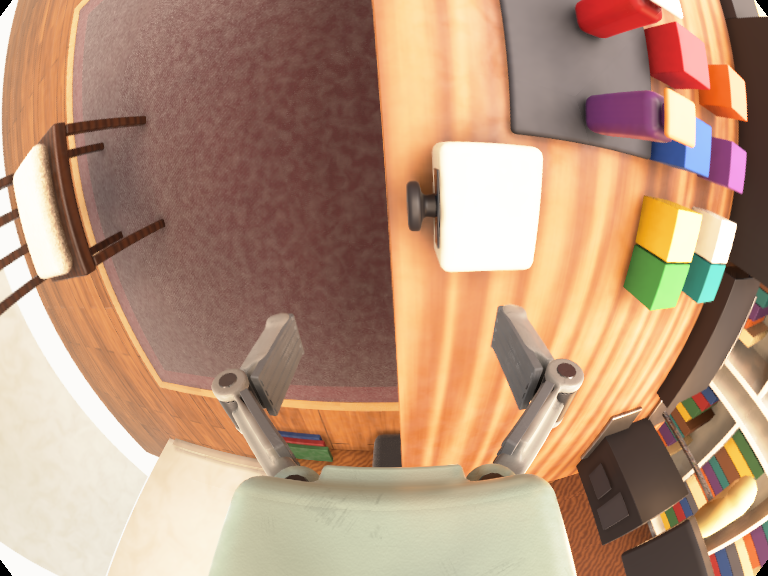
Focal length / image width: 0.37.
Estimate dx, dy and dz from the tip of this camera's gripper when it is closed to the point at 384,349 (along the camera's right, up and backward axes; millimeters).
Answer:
(-3, -262, -1146)

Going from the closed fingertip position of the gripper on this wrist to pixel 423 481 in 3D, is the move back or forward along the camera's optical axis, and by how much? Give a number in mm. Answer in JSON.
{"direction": "back", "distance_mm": 85}

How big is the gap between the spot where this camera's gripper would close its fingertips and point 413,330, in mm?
175

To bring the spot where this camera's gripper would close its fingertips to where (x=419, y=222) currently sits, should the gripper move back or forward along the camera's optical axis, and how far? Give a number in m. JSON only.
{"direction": "forward", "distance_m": 0.067}

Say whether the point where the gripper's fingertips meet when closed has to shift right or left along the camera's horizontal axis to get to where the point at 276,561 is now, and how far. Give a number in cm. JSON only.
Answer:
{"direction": "left", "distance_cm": 2.5}

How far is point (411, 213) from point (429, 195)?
25mm

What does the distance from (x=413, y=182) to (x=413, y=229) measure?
3.6 centimetres

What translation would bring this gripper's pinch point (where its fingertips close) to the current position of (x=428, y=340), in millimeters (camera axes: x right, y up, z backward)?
(44, -38, -177)

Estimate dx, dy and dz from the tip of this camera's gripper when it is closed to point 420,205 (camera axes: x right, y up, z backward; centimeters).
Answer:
(2.0, 7.9, -6.0)

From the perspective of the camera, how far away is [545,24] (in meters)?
0.14

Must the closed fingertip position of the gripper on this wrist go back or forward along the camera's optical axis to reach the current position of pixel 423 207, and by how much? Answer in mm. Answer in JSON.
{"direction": "forward", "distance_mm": 68}

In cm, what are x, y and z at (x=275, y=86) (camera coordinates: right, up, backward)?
(-37.7, 70.1, -76.2)

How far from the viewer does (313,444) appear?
1.66m

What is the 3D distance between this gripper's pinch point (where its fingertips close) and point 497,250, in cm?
11.6

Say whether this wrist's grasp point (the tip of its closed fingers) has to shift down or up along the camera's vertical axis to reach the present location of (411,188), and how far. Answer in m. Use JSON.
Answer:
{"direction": "up", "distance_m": 0.092}

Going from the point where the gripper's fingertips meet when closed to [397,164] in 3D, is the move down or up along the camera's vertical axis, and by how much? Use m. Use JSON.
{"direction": "up", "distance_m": 0.125}

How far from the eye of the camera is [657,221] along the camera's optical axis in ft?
0.64

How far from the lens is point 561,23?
135mm

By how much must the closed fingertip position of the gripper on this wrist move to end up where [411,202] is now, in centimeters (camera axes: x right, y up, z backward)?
(1.4, 8.1, -5.9)

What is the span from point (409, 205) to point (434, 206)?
0.069ft
